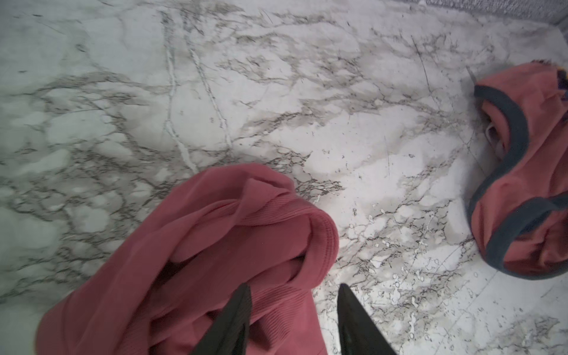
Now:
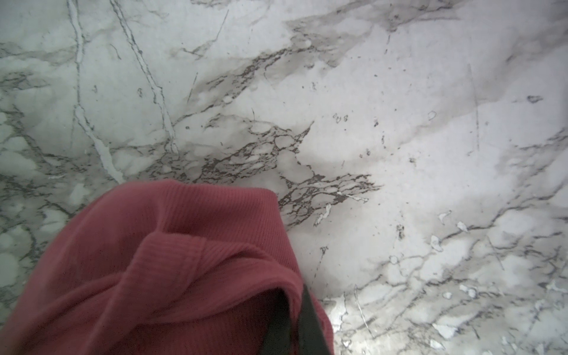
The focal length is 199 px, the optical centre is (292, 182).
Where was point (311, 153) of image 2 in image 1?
[310, 167]
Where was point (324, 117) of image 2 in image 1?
[317, 150]
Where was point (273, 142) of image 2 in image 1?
[290, 159]
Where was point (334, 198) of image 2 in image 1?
[322, 191]
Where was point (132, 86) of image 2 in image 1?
[206, 115]
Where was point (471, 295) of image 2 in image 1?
[387, 245]
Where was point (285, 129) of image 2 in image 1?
[297, 153]
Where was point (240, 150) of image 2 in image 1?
[271, 161]
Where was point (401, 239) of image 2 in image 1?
[355, 215]
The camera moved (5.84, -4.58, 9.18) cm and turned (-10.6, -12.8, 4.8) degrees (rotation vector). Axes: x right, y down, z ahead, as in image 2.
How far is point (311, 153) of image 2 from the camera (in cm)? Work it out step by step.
Same point in image 1: (310, 167)
Lens distortion: small
With the camera's turn undone = (310, 167) rotated by (10.6, 12.8, -4.8) degrees = (355, 124)
Disparity in x = 355 − 311 = 44 px
Pixels from centre = 355 − 292 = 63 px
Depth = (focal length × move right − pixels from centre × move ahead) / disparity = (199 × 5.84 − 63 × 9.18) / 44 = (1162.16 − 578.34) / 44 = 583.82 / 44 = 13.3 cm
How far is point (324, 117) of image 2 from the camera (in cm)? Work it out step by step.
Same point in image 1: (317, 150)
Lens distortion: small
With the camera's turn undone = (317, 150) rotated by (10.6, 12.8, -4.8) degrees = (362, 103)
Disparity in x = 362 − 324 = 38 px
Pixels from centre = 362 − 292 = 70 px
Depth = (focal length × move right − pixels from centre × move ahead) / disparity = (199 × 5.84 − 70 × 9.18) / 38 = (1162.16 − 642.6) / 38 = 519.56 / 38 = 13.7 cm
